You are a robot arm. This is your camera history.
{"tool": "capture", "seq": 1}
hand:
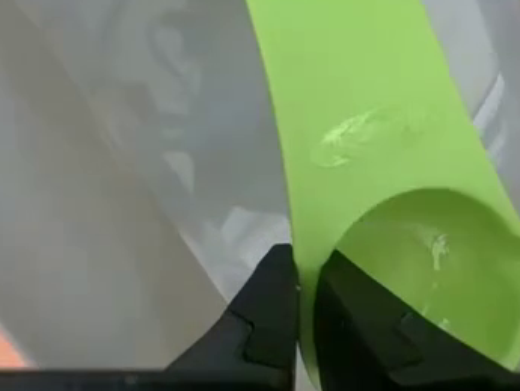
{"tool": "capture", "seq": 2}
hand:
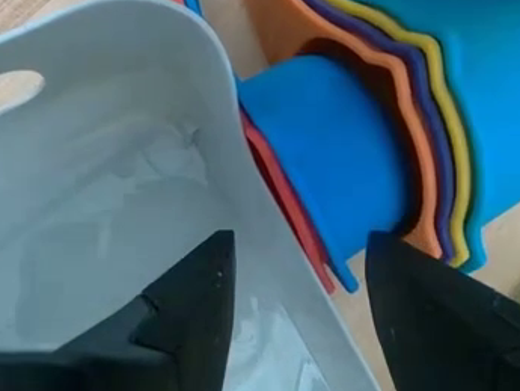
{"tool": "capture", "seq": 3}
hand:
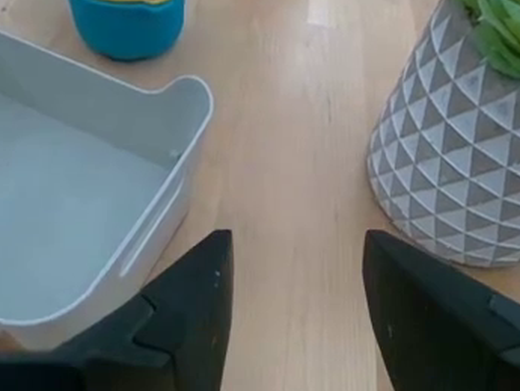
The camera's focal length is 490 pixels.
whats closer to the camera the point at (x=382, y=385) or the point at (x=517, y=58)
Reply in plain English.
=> That would be the point at (x=517, y=58).
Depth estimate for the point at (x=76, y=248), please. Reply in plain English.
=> The depth is 25.8 cm.
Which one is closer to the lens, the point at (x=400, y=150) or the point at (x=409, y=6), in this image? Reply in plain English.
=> The point at (x=400, y=150), I think.
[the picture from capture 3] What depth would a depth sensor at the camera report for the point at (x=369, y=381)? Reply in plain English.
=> Somewhere near 23.6 cm.
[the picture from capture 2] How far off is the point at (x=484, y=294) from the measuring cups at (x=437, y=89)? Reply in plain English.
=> Close to 5.4 cm.
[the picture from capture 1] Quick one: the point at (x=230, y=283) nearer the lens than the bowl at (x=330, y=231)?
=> no
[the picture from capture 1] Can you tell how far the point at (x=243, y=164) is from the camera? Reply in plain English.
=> The depth is 15.0 cm.
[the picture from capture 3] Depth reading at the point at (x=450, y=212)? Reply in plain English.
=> Depth: 25.5 cm.
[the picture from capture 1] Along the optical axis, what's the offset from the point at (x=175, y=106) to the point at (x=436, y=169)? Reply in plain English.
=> I'd say -4.3 cm.
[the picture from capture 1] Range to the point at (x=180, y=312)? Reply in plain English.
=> It's 16.6 cm away.
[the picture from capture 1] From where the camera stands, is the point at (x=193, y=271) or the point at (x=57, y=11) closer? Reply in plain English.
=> The point at (x=57, y=11) is in front.
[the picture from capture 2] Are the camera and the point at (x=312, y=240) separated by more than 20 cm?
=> no
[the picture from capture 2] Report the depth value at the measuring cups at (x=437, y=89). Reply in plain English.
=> I'd say 11.2 cm.
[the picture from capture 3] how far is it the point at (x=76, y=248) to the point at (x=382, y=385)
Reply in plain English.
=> Just about 17.0 cm.
